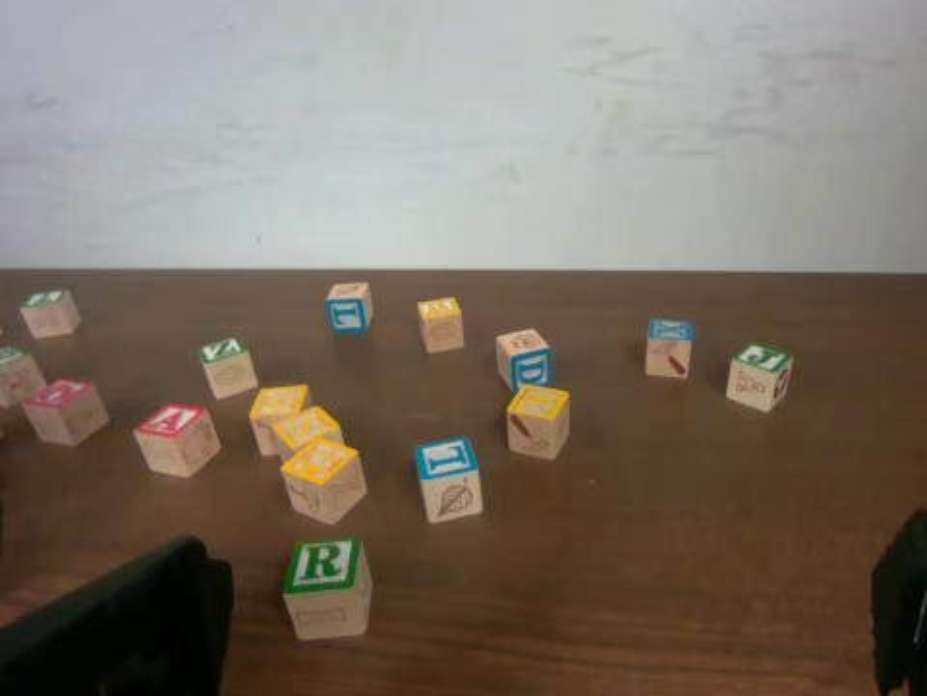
**Swiping the block at (329, 571) toward the gripper: right or left, from the camera's view?**
right

**Cutting away the image from the bottom up, is the cube at (445, 457) gone before the block at (329, 571)?**
no

